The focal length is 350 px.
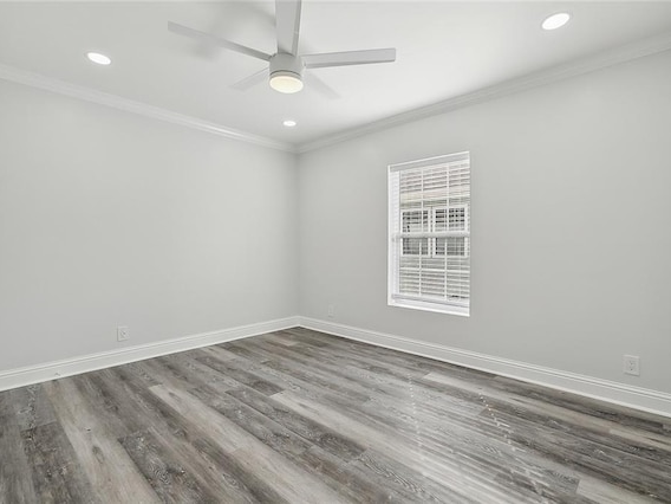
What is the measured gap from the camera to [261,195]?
15.6 ft

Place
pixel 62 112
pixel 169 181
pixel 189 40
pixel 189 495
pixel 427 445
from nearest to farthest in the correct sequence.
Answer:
pixel 189 495, pixel 427 445, pixel 189 40, pixel 62 112, pixel 169 181

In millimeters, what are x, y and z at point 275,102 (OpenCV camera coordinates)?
(-602, -1513, 3530)

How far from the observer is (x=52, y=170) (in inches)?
123

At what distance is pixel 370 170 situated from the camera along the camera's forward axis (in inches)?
169

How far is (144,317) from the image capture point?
12.1 feet

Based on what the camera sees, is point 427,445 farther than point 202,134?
No

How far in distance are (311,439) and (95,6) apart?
2966mm

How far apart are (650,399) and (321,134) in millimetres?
4135

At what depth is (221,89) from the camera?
326 centimetres

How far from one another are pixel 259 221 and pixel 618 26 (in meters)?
3.94

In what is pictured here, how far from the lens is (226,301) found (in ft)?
14.3

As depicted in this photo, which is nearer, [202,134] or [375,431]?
[375,431]

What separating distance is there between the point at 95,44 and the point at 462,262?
359 cm

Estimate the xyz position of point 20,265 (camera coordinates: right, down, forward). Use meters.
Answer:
(-2.66, 0.11, 2.97)

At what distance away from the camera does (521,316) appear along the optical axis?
10.1 ft

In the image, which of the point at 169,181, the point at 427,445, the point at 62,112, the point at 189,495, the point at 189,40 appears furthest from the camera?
the point at 169,181

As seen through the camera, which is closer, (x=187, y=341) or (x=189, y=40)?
(x=189, y=40)

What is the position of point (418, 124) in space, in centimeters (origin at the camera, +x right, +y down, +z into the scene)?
(92, -139, 381)

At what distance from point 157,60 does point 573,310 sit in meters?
3.86

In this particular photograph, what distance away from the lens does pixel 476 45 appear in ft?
8.32

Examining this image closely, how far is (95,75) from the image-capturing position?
2987 mm

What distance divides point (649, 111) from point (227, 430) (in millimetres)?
3649
